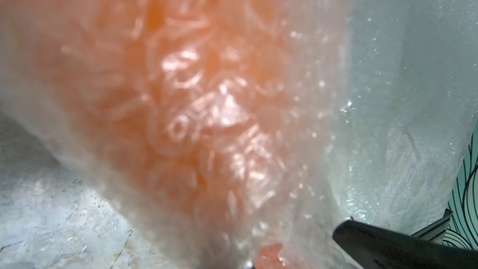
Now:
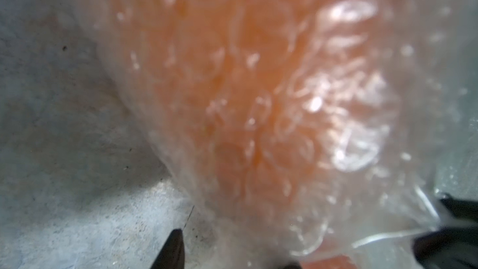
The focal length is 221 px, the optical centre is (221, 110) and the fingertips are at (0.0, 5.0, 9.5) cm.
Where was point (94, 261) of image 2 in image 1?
[47, 236]
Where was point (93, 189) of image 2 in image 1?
[49, 161]
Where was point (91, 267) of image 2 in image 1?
[43, 243]
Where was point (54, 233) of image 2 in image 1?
[3, 206]
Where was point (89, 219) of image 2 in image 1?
[43, 192]
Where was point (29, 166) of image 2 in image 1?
out of view
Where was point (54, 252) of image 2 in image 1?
[1, 226]
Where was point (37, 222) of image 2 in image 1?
out of view
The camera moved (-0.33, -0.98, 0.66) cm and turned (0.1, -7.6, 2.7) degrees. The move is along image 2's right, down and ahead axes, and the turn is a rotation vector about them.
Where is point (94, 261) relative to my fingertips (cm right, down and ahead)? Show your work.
In image 1: (47, 236)
Lens distortion: small, but non-square pixels can throw off triangulation
Depth: about 11.5 cm
Right of the camera: about -6.6 cm
Down from the camera: about 7.3 cm
From the fingertips = (right, down, depth) - fingertips = (-6.6, 7.3, 11.5) - (0.0, 5.0, 9.5) = (-6.6, 2.3, 2.0) cm
Between the fingers? no
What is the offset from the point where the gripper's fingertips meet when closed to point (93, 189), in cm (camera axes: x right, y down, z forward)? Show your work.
In image 1: (49, 161)
Lens distortion: small, but non-square pixels can throw off triangulation
Depth: about 10.7 cm
Right of the camera: about -6.2 cm
Down from the camera: about 3.6 cm
From the fingertips = (right, down, depth) - fingertips = (-6.2, 3.6, 10.7) - (0.0, 5.0, 9.5) = (-6.2, -1.4, 1.2) cm
Between the fingers? no
